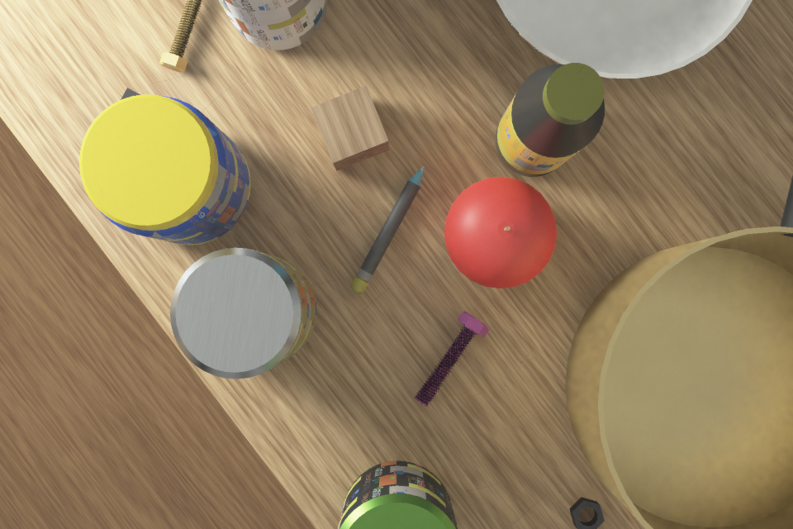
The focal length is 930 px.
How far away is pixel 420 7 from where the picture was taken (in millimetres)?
635

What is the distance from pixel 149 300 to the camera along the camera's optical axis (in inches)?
24.75

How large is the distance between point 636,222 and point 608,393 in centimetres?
11.7

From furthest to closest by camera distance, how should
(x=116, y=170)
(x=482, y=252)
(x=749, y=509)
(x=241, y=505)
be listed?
(x=241, y=505) → (x=749, y=509) → (x=482, y=252) → (x=116, y=170)

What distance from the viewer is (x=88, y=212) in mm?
631

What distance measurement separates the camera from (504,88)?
24.93 inches

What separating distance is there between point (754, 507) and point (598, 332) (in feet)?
0.60

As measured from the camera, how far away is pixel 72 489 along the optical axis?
1.38 meters

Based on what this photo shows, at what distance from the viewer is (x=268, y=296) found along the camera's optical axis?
20.43 inches

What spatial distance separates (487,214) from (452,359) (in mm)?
108

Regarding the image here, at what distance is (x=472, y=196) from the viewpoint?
577mm

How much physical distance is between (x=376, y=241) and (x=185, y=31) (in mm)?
191

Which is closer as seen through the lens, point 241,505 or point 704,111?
point 704,111

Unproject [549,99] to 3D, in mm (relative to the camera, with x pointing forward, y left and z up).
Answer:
(481, -80, 86)

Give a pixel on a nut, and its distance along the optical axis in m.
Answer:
(581, 506), 0.614 m

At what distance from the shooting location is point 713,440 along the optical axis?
2.040ft

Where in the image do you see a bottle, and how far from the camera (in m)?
[551,118], 0.499 m

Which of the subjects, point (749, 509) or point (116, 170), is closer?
point (116, 170)

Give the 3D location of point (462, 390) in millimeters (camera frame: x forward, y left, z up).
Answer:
(627, -44, -85)
